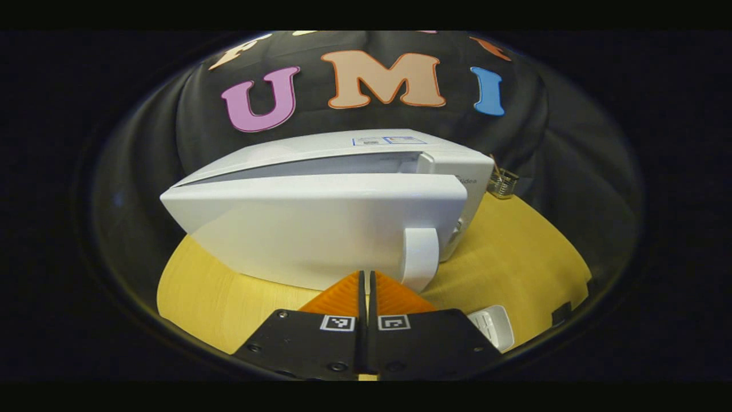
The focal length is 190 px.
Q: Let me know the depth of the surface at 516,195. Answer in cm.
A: about 49.3 centimeters
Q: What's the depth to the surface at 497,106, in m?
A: about 0.414 meters
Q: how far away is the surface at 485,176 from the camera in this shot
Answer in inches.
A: about 6.3 inches
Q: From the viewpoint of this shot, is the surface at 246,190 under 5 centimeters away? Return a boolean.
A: false
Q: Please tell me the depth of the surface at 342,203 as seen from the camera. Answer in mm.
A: about 116 millimeters
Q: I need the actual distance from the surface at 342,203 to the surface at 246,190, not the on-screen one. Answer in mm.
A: about 78 millimeters
